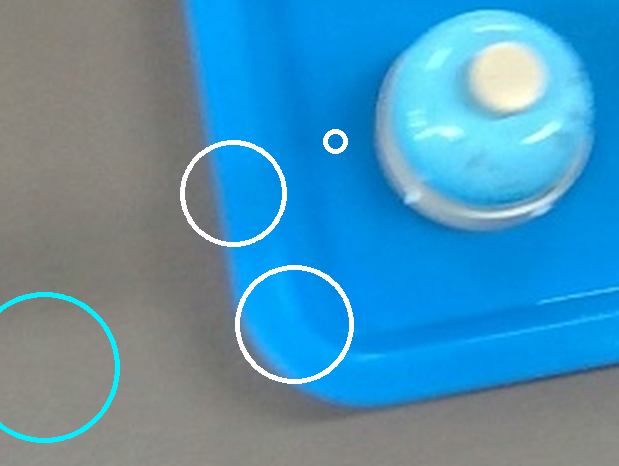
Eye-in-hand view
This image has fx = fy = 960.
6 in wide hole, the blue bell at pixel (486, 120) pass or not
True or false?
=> True
